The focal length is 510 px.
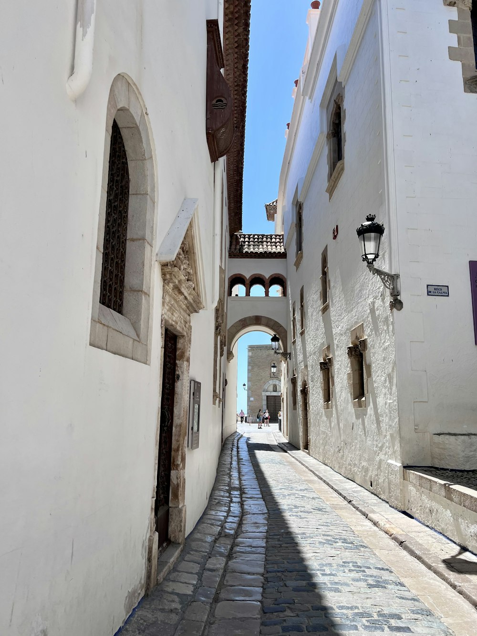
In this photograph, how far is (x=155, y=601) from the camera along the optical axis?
3414 millimetres

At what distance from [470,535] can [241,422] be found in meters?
41.5

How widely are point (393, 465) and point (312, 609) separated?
11.1 feet

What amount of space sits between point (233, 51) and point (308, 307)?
6.74 metres

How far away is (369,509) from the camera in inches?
260

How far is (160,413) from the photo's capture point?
15.8ft

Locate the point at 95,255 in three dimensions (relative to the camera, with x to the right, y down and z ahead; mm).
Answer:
(-688, -302, 2457)

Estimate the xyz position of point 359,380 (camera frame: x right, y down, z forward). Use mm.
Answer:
(2047, 1054, 8633)

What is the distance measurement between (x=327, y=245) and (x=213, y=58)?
5.11 meters

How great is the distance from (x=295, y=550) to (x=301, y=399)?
10599 millimetres

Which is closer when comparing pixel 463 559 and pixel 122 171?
pixel 122 171

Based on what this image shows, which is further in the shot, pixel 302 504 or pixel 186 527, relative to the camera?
pixel 302 504

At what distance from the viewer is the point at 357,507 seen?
6906 millimetres

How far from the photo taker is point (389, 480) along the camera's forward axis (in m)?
6.77

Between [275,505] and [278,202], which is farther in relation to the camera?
[278,202]

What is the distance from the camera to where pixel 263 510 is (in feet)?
22.8

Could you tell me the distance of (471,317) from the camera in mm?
6707

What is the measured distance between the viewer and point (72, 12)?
2.11 meters

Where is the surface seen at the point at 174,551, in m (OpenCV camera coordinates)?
(-0.56, 2.02, 4.43)

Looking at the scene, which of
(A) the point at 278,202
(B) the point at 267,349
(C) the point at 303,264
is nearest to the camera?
(C) the point at 303,264

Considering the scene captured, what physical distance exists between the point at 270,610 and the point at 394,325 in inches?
161

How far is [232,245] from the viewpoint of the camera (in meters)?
20.9

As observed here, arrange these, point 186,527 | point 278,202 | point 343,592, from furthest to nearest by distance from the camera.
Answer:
point 278,202 > point 186,527 > point 343,592
